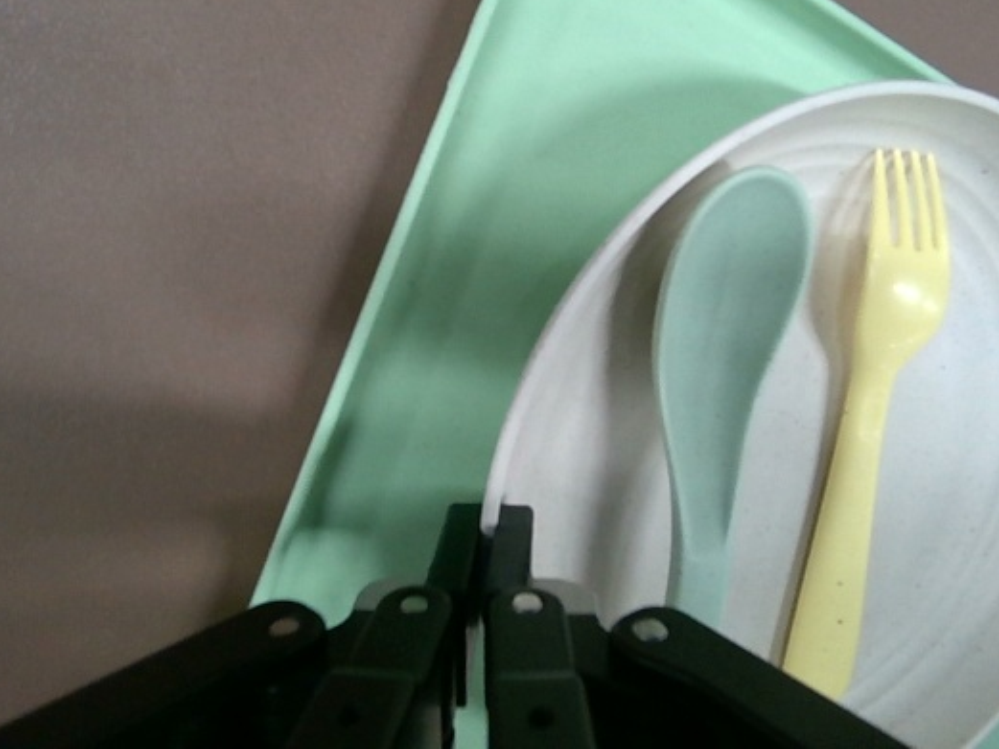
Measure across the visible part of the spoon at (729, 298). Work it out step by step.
Real size ≈ 7.8 cm
Edges: (673, 524), (763, 167)
Size in pixels = √((763 - 673)² + (524 - 167)²) = 368 px
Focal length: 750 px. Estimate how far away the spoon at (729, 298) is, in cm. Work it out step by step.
Distance from the camera = focal length × real size / size in pixels = 750 × 7.8 / 368 = 15.9 cm
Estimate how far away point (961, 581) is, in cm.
20.7
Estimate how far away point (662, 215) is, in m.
0.159
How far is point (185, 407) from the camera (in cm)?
16.6
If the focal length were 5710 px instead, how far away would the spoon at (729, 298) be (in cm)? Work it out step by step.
Distance from the camera = focal length × real size / size in pixels = 5710 × 7.8 / 368 = 121.0 cm
